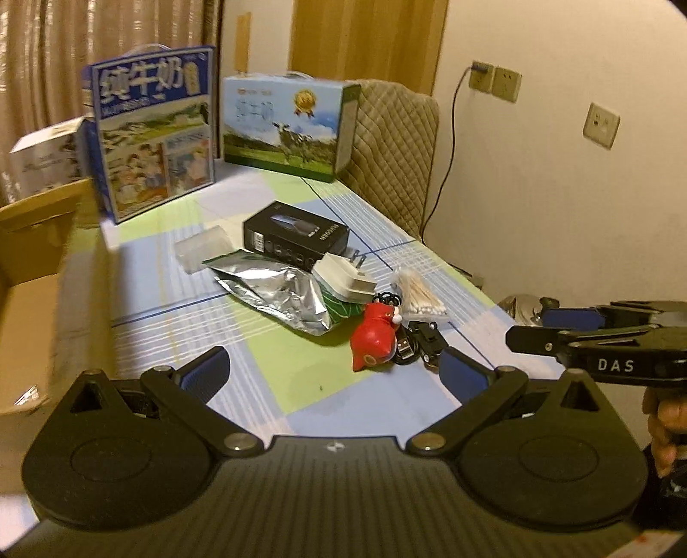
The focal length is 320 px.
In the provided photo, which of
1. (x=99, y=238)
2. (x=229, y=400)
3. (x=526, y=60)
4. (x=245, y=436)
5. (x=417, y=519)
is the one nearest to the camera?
(x=417, y=519)

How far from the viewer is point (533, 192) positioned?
0.731 metres

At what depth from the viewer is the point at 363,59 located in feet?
2.390

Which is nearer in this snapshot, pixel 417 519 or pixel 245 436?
pixel 417 519

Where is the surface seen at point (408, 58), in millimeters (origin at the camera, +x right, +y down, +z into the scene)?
(220, -637, 787)

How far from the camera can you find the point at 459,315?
384 mm

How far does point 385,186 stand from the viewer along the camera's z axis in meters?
0.948

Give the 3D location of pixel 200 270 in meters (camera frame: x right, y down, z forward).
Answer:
(-0.179, -0.001, 0.401)

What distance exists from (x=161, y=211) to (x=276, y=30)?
0.572m

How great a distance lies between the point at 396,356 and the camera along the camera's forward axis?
0.316 metres

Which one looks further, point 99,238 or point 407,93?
point 407,93

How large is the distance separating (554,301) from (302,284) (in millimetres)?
582

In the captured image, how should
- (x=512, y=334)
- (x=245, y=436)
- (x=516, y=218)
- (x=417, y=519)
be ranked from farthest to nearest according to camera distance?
(x=516, y=218) → (x=512, y=334) → (x=245, y=436) → (x=417, y=519)

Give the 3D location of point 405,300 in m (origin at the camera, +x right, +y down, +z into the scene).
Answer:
(0.081, 0.034, 0.360)

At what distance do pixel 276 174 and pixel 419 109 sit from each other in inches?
20.43

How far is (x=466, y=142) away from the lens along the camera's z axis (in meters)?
0.873

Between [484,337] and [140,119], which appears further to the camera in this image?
[140,119]

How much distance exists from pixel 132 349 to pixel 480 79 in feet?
3.340

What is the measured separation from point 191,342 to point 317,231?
210 millimetres

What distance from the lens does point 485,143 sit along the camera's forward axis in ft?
2.675

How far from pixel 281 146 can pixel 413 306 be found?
0.450 m

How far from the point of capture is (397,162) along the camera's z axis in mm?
921

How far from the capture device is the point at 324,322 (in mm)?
312
